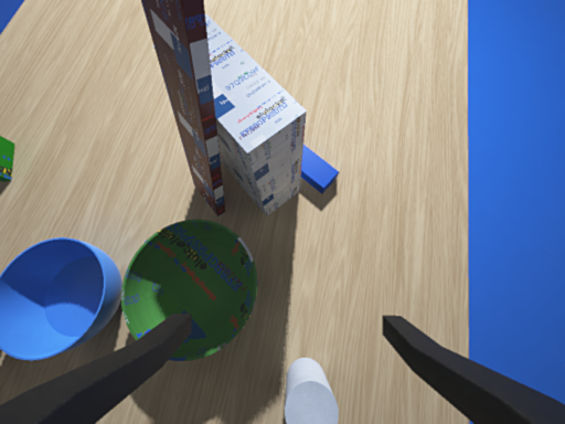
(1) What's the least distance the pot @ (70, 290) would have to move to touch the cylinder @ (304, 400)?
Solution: approx. 7.1 inches
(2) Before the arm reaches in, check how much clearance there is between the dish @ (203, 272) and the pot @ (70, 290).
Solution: approx. 0.5 inches
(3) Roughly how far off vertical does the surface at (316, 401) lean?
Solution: approx. 90°
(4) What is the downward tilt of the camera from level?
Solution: approx. 72°
